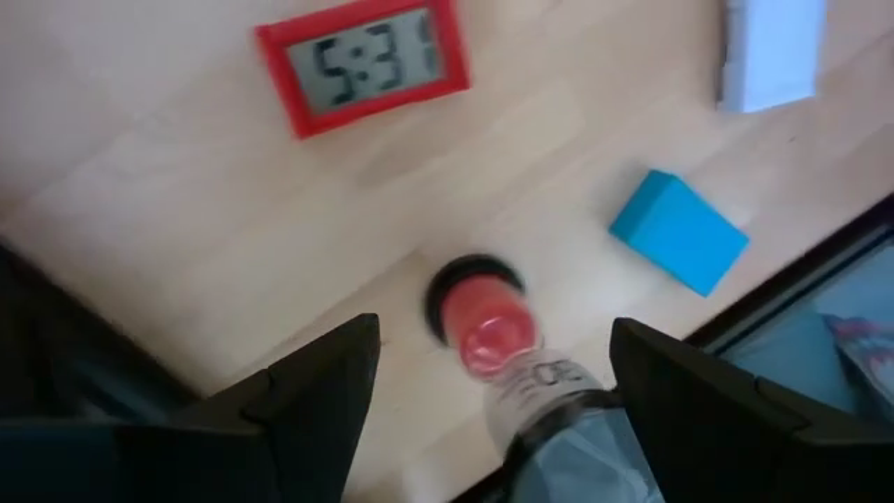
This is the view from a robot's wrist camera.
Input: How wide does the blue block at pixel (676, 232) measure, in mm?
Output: 35 mm.
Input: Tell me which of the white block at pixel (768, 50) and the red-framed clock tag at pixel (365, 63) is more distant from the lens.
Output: The white block.
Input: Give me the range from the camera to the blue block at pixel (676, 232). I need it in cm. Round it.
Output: 20 cm.
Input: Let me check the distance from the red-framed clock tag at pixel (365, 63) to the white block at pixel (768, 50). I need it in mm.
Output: 160 mm.
